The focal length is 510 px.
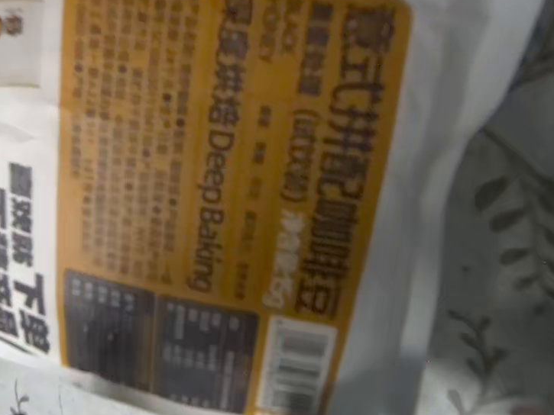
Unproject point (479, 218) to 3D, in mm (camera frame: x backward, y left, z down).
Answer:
(-104, -34, 1)

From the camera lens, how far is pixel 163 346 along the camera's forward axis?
0.321 ft

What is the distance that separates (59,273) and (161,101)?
39 millimetres

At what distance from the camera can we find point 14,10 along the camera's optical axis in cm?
7.4

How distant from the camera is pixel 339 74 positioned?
7.9 cm

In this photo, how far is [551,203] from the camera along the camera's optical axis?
0.099 metres

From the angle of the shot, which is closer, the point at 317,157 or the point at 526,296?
the point at 317,157

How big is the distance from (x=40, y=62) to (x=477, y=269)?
0.283 feet

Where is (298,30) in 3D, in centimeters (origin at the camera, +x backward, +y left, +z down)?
(-7.7, -0.3, -2.5)

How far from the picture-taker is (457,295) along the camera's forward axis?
111mm

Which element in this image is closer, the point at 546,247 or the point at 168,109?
the point at 168,109

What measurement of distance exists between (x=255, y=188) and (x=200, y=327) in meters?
0.028

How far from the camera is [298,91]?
80 millimetres

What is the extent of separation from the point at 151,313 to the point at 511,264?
0.215ft

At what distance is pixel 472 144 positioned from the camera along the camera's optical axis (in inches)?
3.88

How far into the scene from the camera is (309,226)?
8.7 centimetres

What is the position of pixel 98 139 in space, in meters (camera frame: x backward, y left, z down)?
(-0.082, 0.030, -0.011)

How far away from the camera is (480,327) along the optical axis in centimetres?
11.2

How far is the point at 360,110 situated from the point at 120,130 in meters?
0.038

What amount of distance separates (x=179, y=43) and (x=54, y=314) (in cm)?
5.7
